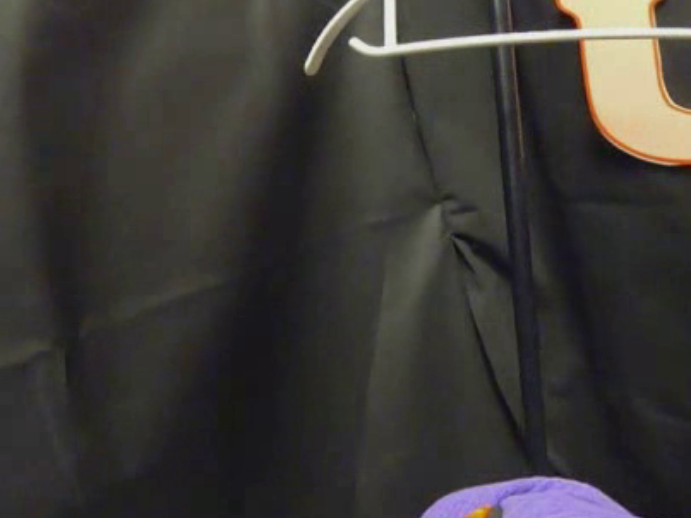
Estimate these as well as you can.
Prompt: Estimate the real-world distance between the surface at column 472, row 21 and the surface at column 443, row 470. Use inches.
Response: 30.7 inches

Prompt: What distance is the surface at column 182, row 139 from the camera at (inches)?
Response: 22.0 inches

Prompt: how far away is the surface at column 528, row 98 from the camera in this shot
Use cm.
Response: 71.5 centimetres

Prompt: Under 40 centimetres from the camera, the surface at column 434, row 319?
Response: No

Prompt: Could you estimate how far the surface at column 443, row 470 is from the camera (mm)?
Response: 766 millimetres

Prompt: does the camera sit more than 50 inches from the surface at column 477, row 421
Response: No

